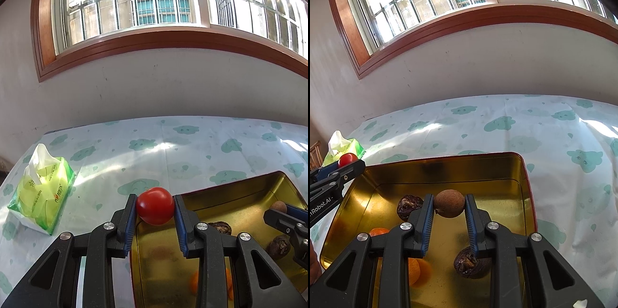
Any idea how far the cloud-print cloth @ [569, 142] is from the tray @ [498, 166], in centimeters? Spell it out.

Fifteen centimetres

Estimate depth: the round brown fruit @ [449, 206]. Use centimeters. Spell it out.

Ten centimetres

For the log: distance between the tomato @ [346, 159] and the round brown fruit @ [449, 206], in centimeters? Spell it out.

Fourteen centimetres

